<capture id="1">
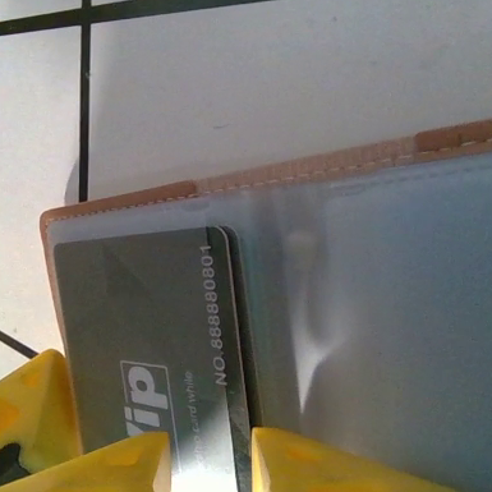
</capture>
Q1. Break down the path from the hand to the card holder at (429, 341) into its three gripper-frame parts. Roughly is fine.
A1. 3 cm right, 3 cm up, 0 cm back.

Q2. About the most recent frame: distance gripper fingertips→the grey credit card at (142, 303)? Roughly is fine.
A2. 3 cm.

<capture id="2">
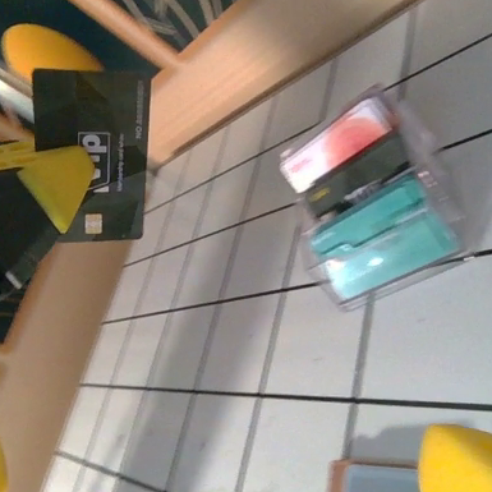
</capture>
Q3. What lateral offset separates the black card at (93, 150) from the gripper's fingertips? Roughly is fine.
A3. 5 cm left.

